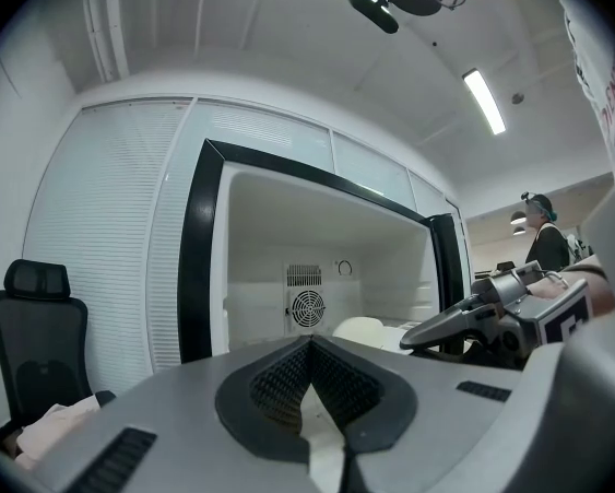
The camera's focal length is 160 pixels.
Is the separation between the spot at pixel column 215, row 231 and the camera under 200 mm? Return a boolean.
true
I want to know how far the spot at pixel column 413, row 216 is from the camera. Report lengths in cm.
approx. 26.3 cm
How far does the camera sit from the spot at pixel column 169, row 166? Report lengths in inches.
approx. 26.9 in
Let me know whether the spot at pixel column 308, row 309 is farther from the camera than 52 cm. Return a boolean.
false
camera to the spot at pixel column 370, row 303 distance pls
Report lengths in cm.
approx. 39.8 cm
